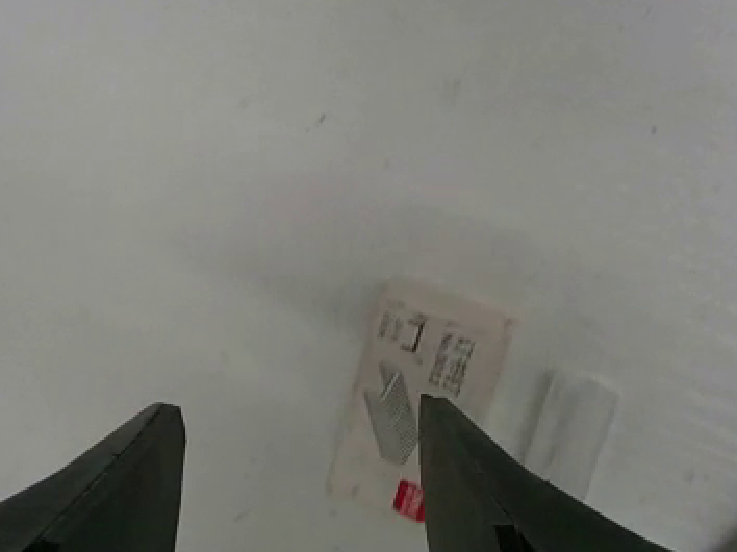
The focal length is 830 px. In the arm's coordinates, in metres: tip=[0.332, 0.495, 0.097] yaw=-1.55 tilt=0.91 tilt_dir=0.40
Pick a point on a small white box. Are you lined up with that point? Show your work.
Small white box: pixel (434, 342)
Spot straight below the gripper: (410, 379)
Error right in the picture ≈ 0.006 m
Error up in the picture ≈ 0.010 m
Picture right, in the arm's axes = (cos(yaw), sin(yaw)) = (cos(-1.55), sin(-1.55)) = (0.021, -1.000)
Picture up, in the arm's axes = (-sin(yaw), cos(yaw)) = (1.000, 0.021)
Move = error right * picture right + error up * picture up = 0.006 * (0.021, -1.000) + 0.010 * (1.000, 0.021) = (0.010, -0.006) m
Target = tip + move = (0.332, 0.495) + (0.010, -0.006) = (0.342, 0.489) m
Length of the move = sqrt(0.010^2 + (-0.006)^2) = 0.012 m
Lined up (within 0.02 m)? 0.012 < 0.02, so yes
